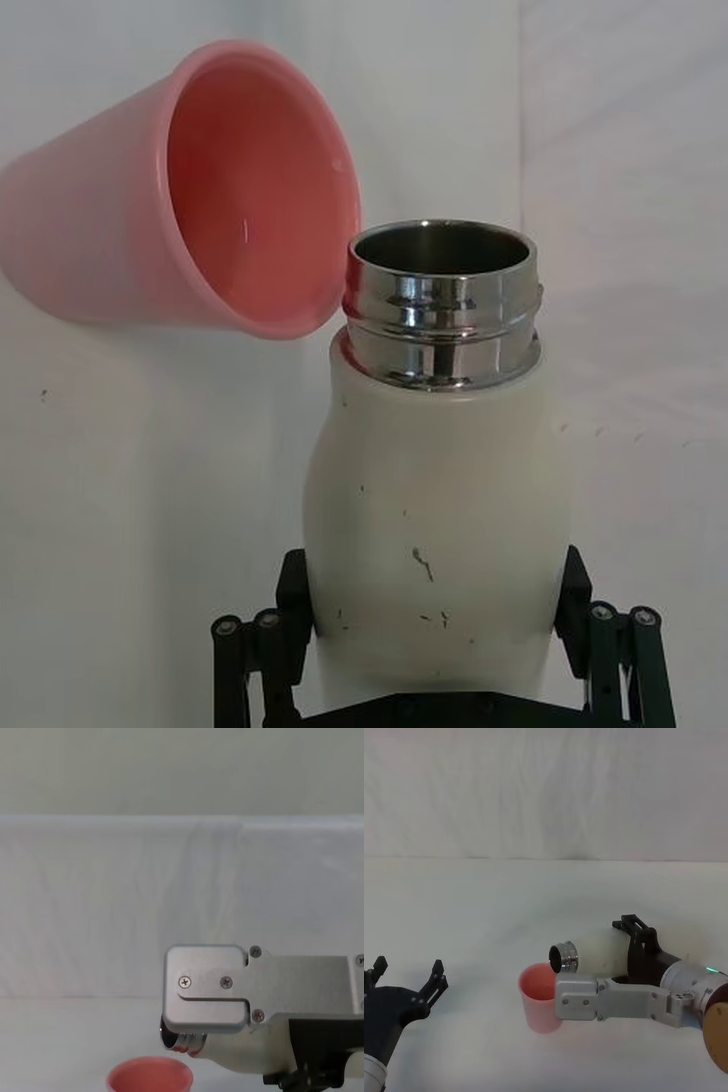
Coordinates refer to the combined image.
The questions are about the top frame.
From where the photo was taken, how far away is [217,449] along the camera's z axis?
234 mm

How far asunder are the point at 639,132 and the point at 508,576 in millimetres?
453

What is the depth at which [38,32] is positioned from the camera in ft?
0.603

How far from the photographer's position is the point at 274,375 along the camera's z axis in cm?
26.2

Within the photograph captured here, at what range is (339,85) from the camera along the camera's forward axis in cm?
30.7

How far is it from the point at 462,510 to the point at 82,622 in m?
0.134

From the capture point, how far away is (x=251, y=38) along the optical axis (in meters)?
0.256

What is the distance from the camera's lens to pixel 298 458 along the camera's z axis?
0.892ft

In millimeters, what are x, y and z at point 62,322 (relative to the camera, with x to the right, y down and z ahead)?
(-90, -12, 186)

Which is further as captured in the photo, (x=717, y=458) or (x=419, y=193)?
(x=717, y=458)

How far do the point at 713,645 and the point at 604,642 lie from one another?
391 millimetres

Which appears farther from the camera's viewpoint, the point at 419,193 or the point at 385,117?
the point at 419,193

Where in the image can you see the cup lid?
(175, 190)

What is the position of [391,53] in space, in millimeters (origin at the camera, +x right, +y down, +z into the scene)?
(16, -182, 351)

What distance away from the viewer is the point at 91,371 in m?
0.194

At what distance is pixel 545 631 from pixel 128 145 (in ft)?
0.480

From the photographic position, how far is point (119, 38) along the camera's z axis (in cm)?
20.5

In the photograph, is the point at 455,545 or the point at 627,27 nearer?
the point at 455,545

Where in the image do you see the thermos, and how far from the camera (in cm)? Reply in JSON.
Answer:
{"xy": [435, 499], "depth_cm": 12.4}
